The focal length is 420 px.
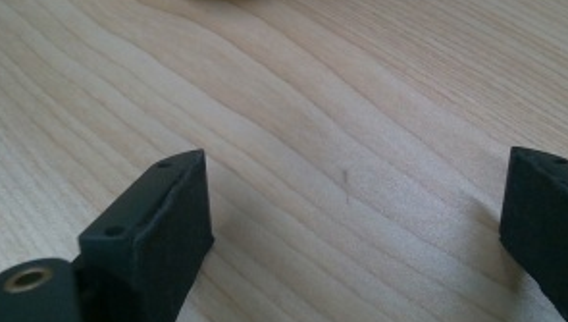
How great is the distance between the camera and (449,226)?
0.104 meters

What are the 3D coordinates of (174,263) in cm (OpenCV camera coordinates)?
(-1.8, 1.7, 7.4)

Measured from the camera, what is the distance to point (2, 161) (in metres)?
0.122

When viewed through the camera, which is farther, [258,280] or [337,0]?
[337,0]

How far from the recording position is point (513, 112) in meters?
0.117

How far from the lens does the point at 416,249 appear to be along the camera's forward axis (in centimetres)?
10.2

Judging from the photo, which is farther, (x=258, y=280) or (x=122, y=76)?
(x=122, y=76)

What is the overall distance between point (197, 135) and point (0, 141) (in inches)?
2.18

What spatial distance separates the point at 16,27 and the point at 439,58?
140mm

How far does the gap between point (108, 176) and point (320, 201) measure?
0.188 feet

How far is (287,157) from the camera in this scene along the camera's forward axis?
4.56 inches

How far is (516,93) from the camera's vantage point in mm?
120

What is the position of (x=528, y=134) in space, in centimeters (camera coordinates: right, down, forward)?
(7.0, -0.8, 11.3)

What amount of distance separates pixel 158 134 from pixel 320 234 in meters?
0.054

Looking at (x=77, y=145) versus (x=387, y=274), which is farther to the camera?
(x=77, y=145)

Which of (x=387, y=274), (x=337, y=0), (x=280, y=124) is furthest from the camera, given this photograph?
(x=337, y=0)

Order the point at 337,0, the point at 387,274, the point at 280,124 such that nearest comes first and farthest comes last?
the point at 387,274 → the point at 280,124 → the point at 337,0

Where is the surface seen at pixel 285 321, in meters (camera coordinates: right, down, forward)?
(0.001, 0.036, 0.097)

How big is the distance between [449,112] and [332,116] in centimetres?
3.5

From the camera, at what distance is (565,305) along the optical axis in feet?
0.228

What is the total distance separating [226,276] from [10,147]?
7.3 cm

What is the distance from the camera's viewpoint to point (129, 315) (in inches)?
2.54

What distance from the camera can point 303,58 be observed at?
131 millimetres
